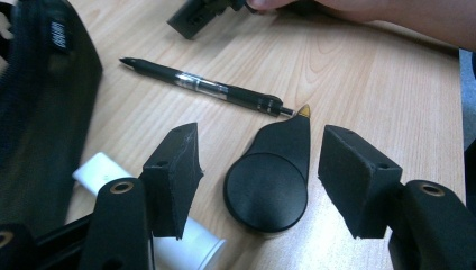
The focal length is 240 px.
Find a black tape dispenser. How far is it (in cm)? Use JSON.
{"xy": [265, 189], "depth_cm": 13.9}
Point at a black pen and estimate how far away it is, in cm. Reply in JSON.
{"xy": [266, 104], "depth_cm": 18.4}
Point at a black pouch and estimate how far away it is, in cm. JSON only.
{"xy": [49, 79], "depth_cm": 11.1}
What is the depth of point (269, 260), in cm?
13.5
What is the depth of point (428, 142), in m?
0.19
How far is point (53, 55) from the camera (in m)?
0.12
